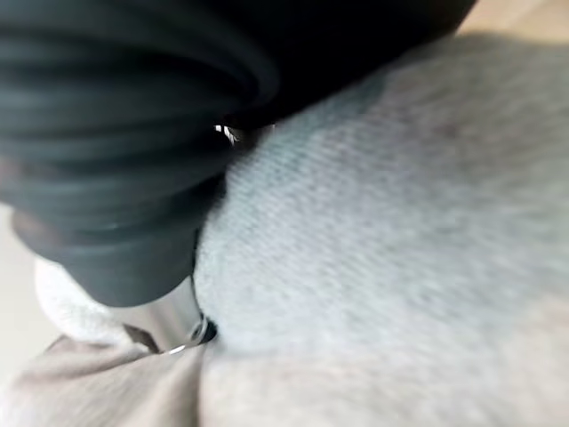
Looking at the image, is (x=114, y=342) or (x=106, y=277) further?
(x=114, y=342)

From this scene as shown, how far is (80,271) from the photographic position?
0.063m

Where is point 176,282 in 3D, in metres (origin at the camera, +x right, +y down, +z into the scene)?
(-0.028, 0.016, 0.073)

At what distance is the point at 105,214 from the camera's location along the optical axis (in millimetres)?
48

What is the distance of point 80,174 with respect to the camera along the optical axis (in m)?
0.040

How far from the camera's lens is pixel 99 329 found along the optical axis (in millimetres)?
87

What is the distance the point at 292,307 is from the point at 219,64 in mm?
52

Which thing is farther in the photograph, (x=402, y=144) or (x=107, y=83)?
(x=402, y=144)

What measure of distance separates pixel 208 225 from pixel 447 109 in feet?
0.210

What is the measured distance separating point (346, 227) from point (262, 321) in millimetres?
33

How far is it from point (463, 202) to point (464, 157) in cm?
1.1

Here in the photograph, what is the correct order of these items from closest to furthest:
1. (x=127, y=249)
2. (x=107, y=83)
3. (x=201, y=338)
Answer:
(x=107, y=83)
(x=127, y=249)
(x=201, y=338)

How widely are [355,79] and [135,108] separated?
4.7 centimetres

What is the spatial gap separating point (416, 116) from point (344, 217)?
0.030m

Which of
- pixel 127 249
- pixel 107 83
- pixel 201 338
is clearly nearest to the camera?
pixel 107 83

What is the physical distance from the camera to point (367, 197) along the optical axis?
0.227ft

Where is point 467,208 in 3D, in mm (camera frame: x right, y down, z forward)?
(42, -4, 60)

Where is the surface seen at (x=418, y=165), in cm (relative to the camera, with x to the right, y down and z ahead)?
(3.4, -1.5, 6.6)

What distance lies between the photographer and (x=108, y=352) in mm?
89

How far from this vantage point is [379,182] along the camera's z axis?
0.226ft

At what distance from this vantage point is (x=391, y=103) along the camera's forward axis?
6.7 cm

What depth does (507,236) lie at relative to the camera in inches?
2.06
